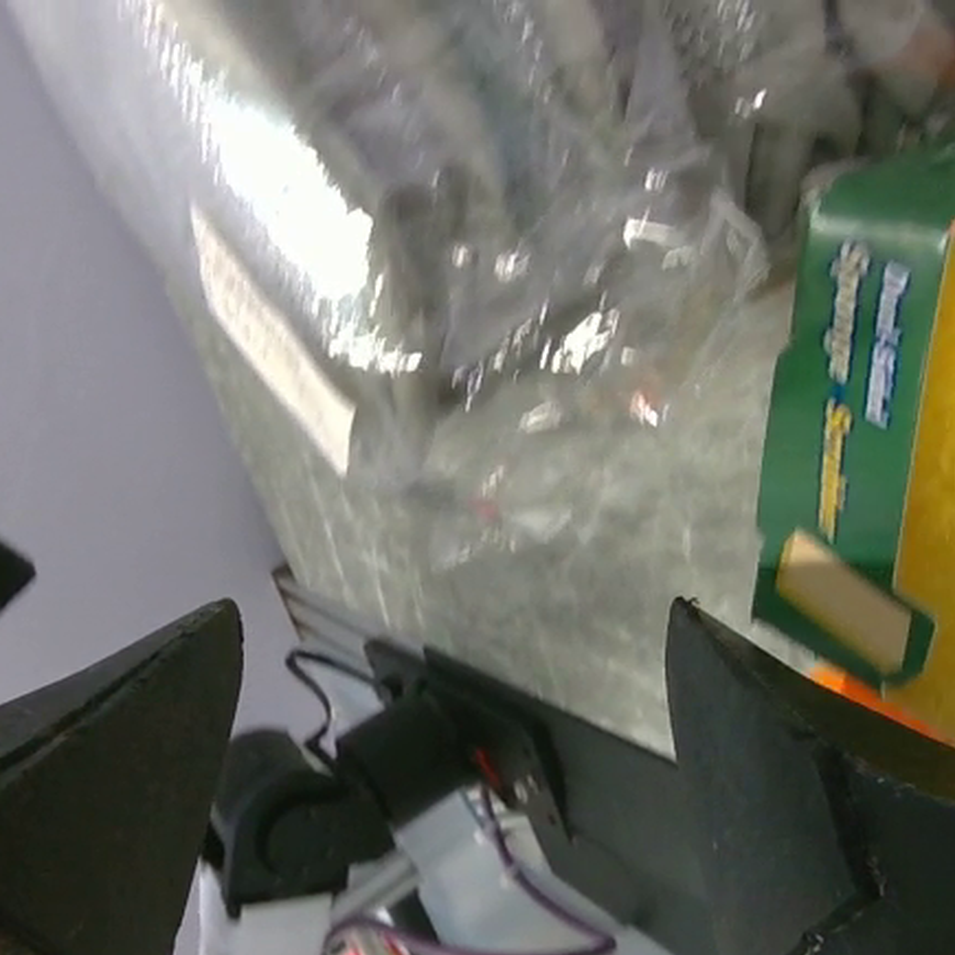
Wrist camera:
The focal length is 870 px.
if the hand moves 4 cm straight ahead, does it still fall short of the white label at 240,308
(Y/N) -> N
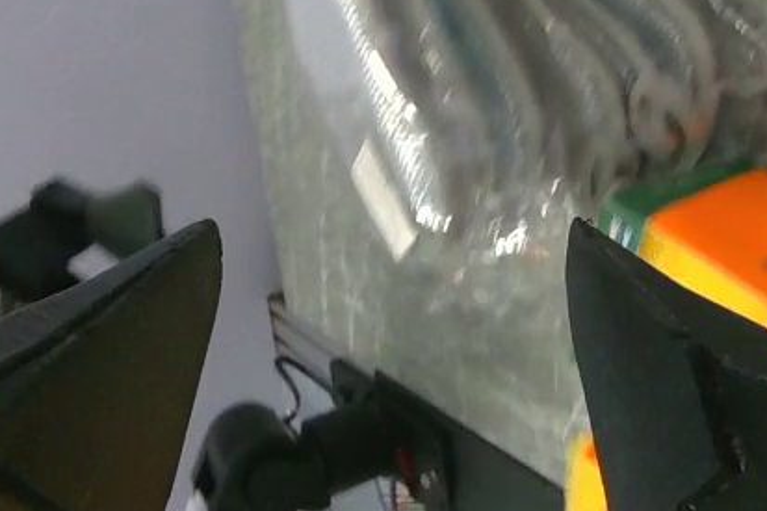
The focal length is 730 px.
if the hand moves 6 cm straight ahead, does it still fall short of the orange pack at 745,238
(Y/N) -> N
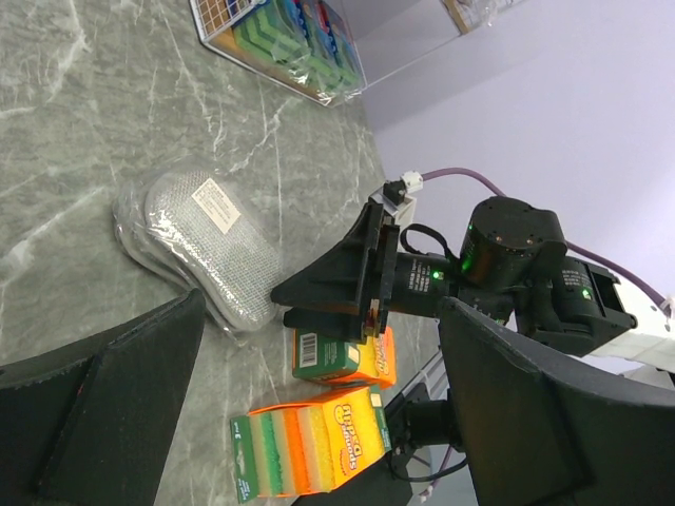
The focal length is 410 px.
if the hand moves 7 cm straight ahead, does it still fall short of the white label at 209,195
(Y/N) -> Y
